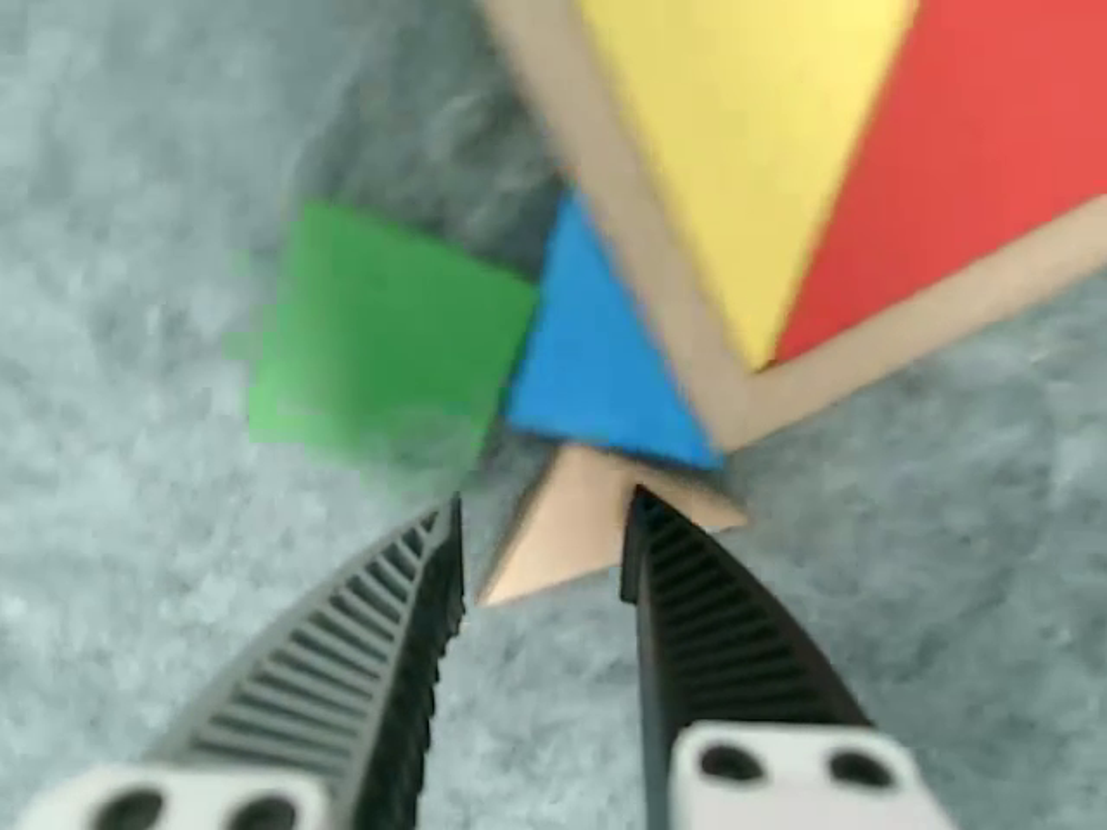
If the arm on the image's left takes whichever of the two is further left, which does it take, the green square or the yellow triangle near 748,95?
the green square
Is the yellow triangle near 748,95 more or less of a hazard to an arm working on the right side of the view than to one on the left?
more
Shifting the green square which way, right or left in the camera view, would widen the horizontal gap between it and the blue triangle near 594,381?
left
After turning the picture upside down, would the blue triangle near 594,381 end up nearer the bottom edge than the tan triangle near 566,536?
yes
